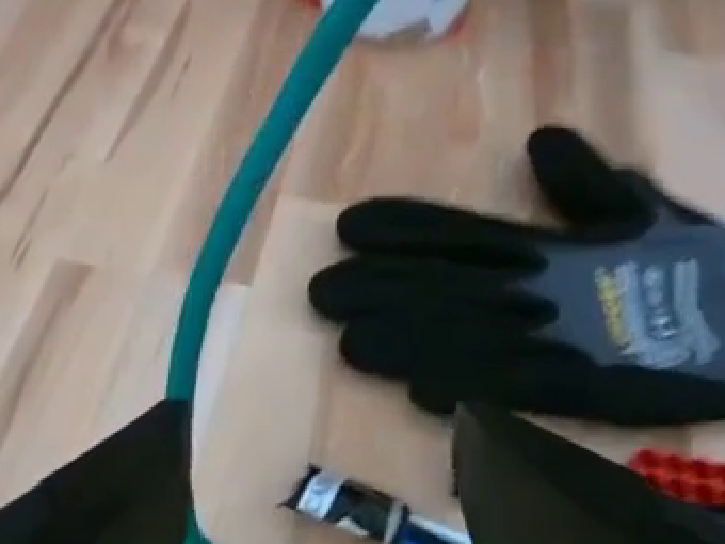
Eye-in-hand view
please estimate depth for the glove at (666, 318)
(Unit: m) 0.283 metres
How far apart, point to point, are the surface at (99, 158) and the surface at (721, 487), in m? 0.285 metres
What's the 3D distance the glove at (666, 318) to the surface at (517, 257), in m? 0.060 metres
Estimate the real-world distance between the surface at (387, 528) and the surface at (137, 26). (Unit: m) 0.314 metres
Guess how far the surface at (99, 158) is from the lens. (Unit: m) 0.325 metres
